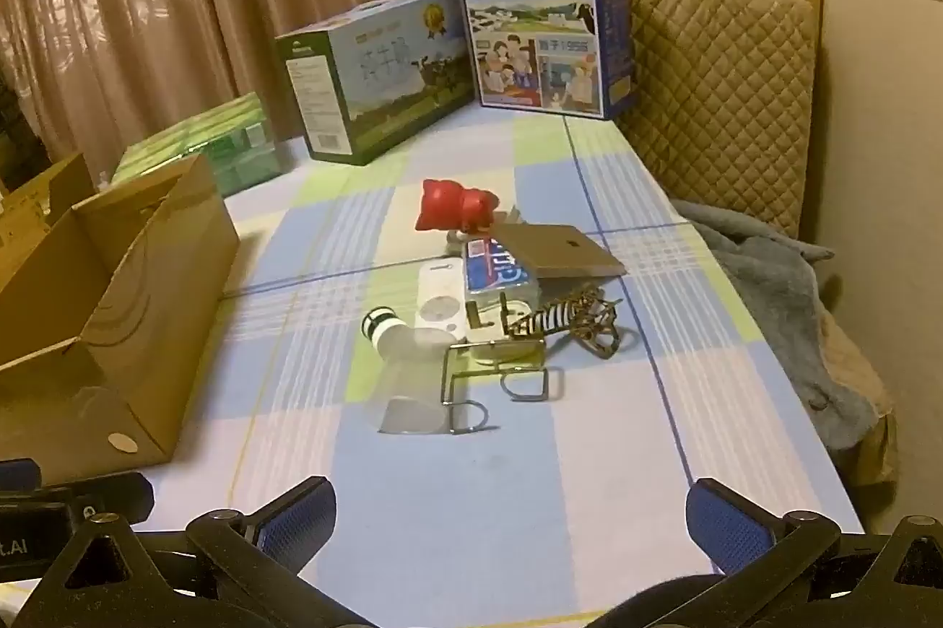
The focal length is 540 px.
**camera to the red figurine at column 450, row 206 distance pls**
~46.3 cm

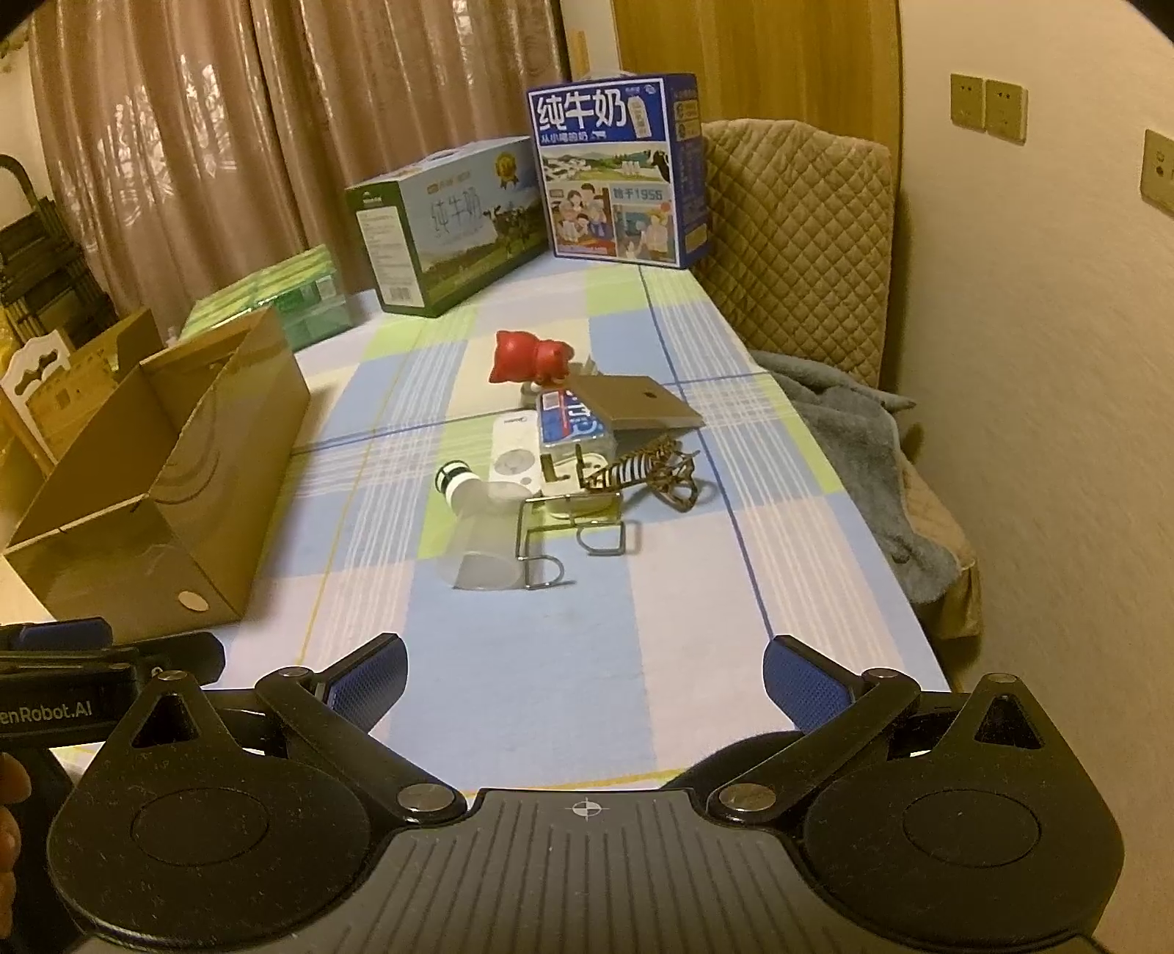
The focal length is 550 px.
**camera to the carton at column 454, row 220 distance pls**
~65.8 cm

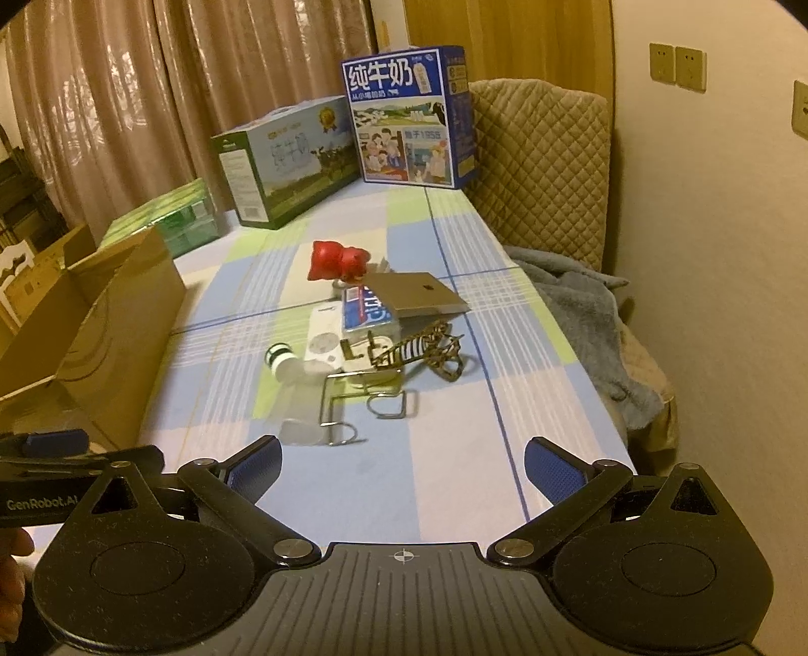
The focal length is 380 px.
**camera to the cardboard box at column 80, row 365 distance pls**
~25.6 cm

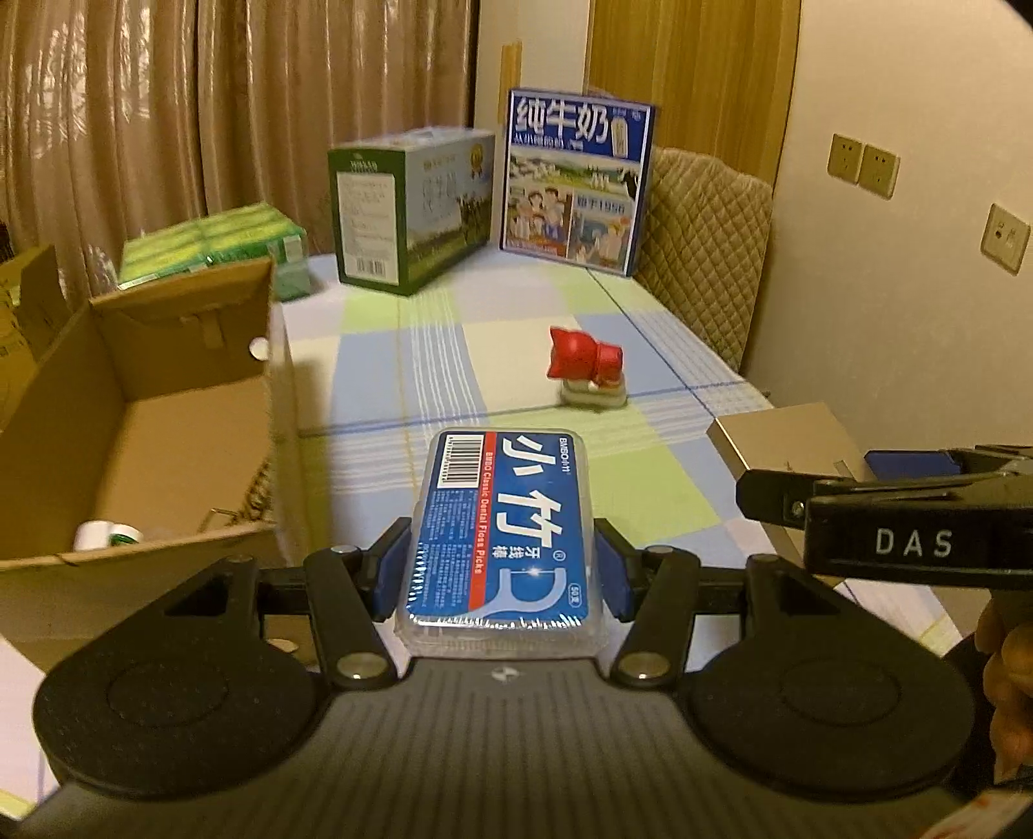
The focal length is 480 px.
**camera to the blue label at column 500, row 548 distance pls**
~12.8 cm

